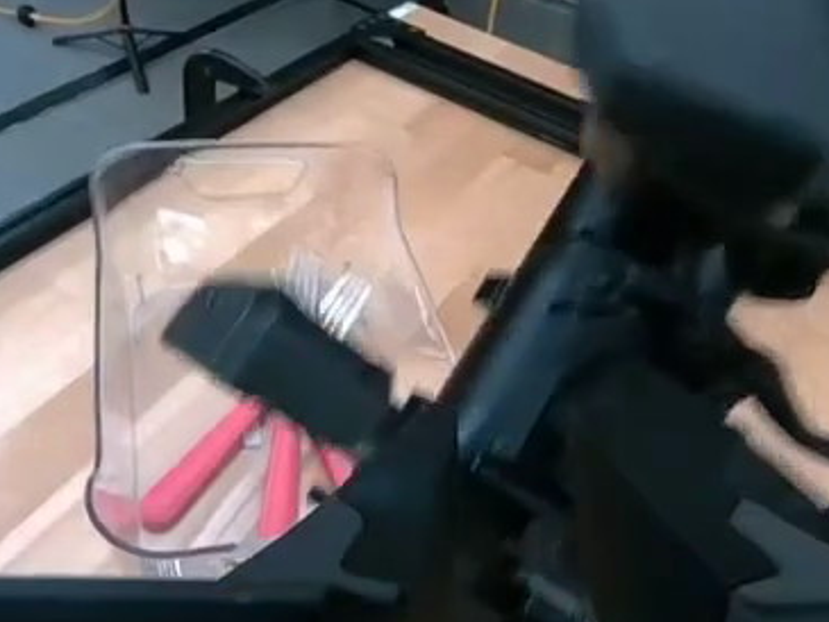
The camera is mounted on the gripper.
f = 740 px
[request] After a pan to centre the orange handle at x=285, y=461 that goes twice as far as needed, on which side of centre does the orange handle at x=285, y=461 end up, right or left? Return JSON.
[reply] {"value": "right"}
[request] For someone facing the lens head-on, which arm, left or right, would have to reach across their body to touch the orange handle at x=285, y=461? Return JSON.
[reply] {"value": "left"}
